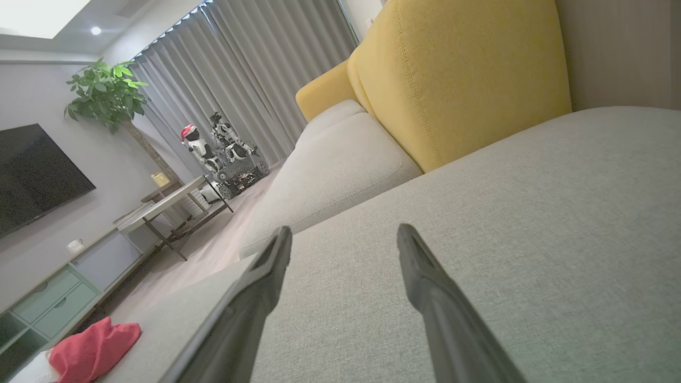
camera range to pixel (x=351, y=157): 81 cm.
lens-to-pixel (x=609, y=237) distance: 20 cm.
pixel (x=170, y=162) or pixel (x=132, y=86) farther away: Pixel (x=170, y=162).
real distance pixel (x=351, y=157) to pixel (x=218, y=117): 322 cm.
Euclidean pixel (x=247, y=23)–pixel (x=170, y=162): 210 cm.
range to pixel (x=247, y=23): 319 cm.
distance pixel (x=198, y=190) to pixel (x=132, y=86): 138 cm.
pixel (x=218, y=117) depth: 337 cm.
